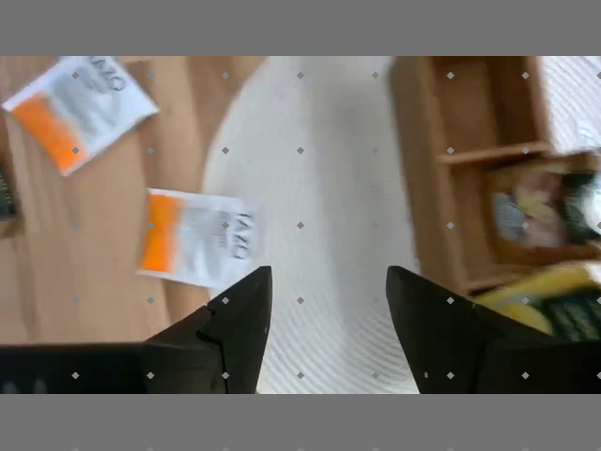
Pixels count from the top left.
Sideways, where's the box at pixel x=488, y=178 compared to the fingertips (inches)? 4.6in to the right
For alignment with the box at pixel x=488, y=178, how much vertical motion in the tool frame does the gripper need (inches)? 0.5in up
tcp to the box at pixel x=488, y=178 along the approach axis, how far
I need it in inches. Roughly 4.7in
